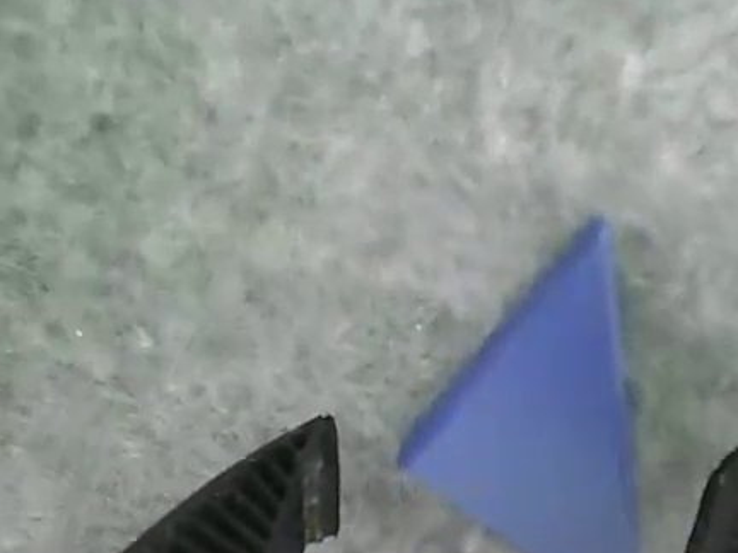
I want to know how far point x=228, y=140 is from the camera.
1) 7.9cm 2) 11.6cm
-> 2
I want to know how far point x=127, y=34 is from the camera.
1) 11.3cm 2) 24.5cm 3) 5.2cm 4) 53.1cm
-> 1
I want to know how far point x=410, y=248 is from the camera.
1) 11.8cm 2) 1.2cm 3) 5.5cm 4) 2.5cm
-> 1
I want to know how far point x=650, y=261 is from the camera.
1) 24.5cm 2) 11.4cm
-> 2
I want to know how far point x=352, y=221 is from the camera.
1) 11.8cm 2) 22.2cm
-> 1
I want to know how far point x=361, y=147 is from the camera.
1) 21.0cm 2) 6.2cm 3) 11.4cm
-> 3
